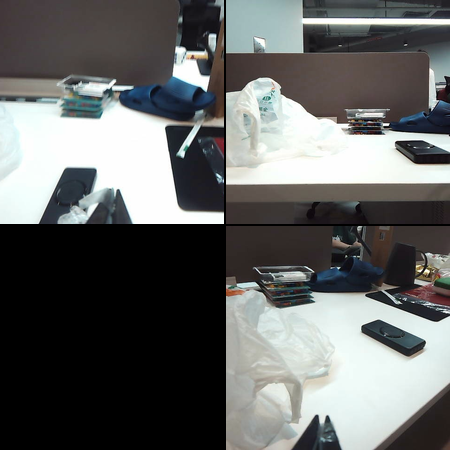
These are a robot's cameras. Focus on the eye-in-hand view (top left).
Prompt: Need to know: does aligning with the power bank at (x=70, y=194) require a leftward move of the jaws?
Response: yep

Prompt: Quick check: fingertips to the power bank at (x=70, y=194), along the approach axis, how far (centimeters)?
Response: 18.7 centimeters

